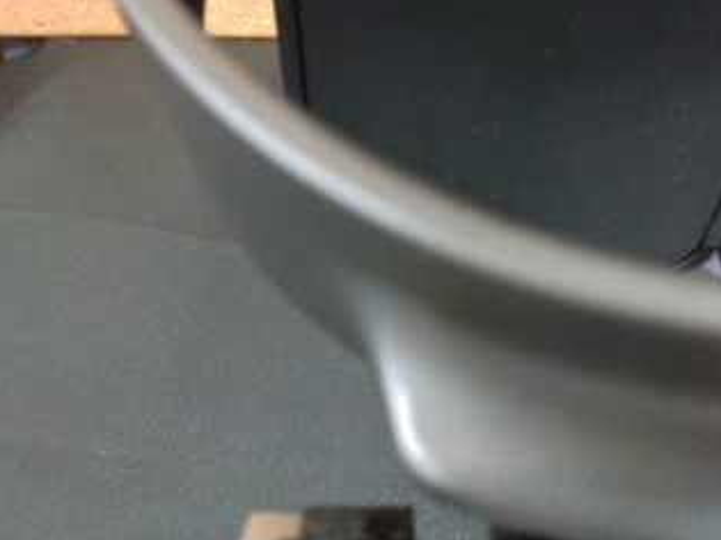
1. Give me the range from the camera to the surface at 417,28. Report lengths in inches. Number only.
6.2
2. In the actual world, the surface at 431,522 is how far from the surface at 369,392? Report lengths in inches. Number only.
2.4
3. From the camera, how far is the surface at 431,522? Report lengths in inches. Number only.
10.1
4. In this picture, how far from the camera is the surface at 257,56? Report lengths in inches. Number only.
19.4
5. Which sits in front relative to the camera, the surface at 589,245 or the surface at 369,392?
surface at 589,245
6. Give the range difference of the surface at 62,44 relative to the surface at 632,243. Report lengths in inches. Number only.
12.5
